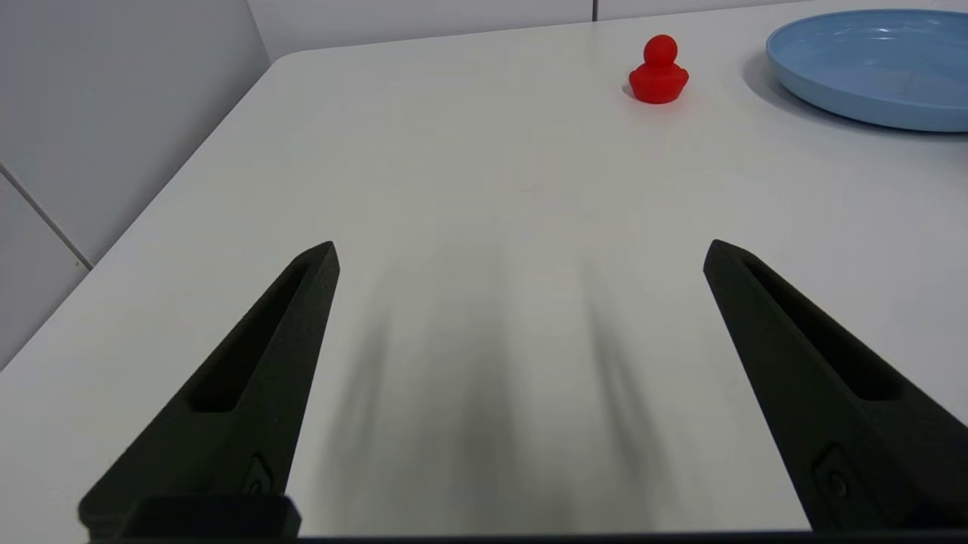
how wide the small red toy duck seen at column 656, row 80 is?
3.6 cm
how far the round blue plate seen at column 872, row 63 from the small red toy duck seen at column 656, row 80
19.2 cm
